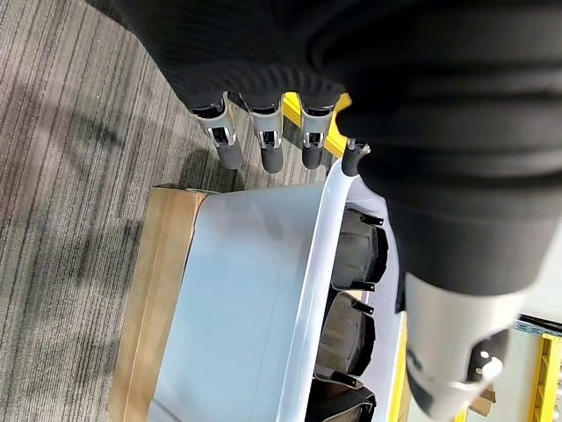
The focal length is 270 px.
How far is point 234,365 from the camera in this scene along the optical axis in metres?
0.315

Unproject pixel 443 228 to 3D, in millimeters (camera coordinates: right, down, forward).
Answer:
(33, 0, 57)

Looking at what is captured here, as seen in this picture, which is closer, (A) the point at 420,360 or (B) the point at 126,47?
(A) the point at 420,360

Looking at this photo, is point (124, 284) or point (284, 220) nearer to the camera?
point (284, 220)

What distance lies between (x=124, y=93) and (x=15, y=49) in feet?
0.477

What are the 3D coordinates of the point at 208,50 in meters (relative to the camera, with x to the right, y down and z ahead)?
(-0.020, -0.046, 0.071)

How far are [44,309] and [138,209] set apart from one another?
0.685 ft

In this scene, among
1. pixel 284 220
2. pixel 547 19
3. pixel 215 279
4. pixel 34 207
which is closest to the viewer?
pixel 547 19

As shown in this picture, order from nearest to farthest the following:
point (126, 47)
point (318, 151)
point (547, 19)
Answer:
point (547, 19), point (318, 151), point (126, 47)

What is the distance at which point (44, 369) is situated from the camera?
0.429 m

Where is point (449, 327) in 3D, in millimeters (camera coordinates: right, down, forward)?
(40, 25, 67)

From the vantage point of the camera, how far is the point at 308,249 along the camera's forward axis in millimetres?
273

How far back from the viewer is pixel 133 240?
0.516 meters

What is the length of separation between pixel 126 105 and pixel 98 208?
189mm

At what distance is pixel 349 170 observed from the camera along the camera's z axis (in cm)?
16.8

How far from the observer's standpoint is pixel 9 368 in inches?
15.62

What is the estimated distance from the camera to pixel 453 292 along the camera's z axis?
0.206ft

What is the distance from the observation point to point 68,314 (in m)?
0.450

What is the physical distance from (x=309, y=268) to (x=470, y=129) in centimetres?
21.9

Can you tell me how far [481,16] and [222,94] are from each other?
0.290 ft

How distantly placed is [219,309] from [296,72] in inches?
12.92

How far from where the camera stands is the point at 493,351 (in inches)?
2.64

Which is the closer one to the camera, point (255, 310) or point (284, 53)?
point (284, 53)
